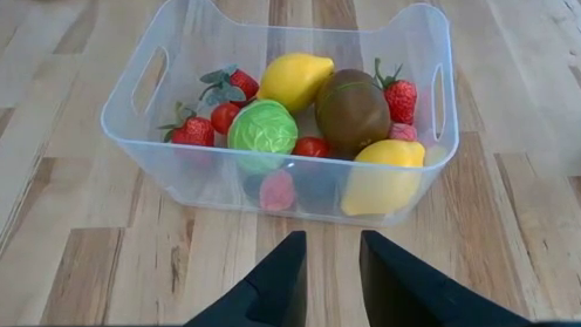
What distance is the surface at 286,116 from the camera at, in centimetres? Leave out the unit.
26.7
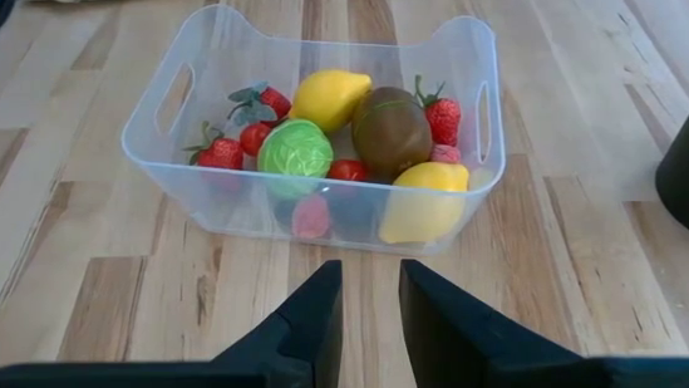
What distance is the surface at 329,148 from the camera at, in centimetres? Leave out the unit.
26.9
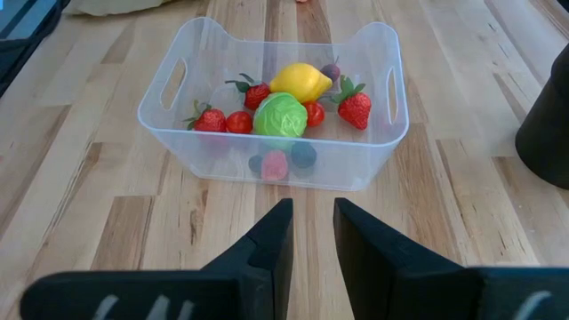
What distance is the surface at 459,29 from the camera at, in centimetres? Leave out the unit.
38.1
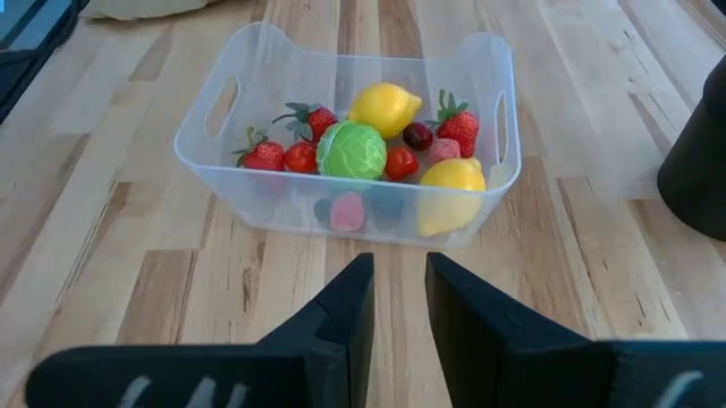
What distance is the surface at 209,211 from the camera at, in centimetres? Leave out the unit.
28.3
